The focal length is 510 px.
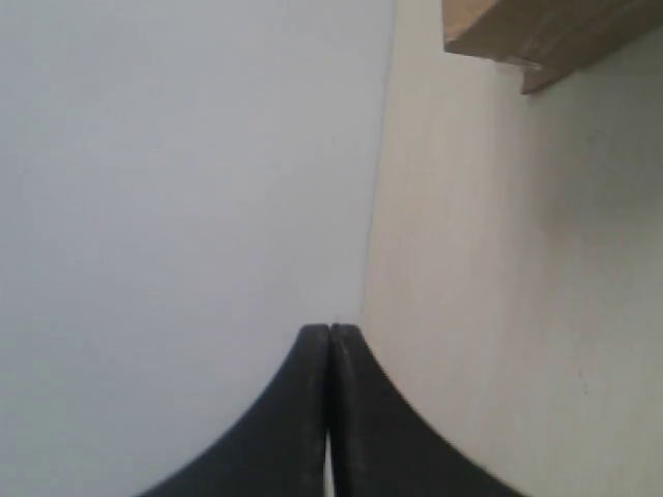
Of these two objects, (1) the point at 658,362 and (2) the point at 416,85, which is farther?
(2) the point at 416,85

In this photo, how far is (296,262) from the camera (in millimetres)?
700

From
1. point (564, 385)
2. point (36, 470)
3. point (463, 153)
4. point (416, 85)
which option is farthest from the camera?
point (36, 470)

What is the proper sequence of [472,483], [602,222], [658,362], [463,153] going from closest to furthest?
[472,483] < [658,362] < [602,222] < [463,153]

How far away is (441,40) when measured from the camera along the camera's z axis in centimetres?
54.2

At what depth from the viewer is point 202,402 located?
70.7 cm

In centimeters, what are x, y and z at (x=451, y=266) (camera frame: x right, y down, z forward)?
(12.3, 4.1, 51.4)

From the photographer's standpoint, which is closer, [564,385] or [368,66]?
[564,385]

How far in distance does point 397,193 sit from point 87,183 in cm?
36.6

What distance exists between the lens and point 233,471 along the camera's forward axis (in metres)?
0.062

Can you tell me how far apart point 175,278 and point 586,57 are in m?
0.509

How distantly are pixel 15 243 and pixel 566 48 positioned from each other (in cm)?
57.1

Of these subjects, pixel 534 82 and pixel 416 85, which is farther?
pixel 416 85

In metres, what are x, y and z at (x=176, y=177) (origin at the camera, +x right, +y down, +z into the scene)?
(-0.184, -0.058, 0.615)

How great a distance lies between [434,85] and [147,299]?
0.428 metres

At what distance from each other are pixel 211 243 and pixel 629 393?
482mm

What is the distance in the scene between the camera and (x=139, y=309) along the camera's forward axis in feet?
2.100

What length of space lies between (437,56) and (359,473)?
0.542 metres

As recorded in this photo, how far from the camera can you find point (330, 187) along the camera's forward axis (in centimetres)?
68.9

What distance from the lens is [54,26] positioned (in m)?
0.534

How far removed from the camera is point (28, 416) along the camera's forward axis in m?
0.627

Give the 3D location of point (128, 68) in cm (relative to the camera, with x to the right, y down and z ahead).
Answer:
(-22.1, -17.3, 56.8)

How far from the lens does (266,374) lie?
2.402 feet
